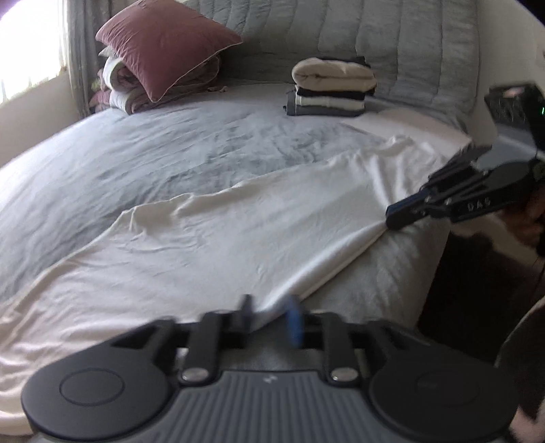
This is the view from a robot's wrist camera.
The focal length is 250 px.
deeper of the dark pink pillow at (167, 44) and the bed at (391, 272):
The dark pink pillow.
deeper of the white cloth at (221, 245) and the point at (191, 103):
The point at (191, 103).
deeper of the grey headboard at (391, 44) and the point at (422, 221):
The grey headboard at (391, 44).
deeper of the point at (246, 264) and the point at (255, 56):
The point at (255, 56).
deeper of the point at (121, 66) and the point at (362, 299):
The point at (121, 66).
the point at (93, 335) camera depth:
5.7 in.
